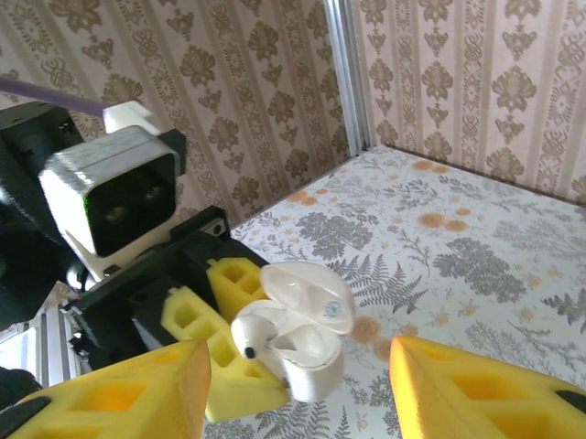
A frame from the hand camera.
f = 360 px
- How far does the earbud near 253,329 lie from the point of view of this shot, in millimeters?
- The depth is 126 millimeters.
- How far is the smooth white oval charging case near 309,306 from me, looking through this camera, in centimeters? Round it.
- The camera is 14 centimeters from the smooth white oval charging case near 309,306.
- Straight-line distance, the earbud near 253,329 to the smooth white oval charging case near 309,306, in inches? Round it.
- Straight line: 1 inch.
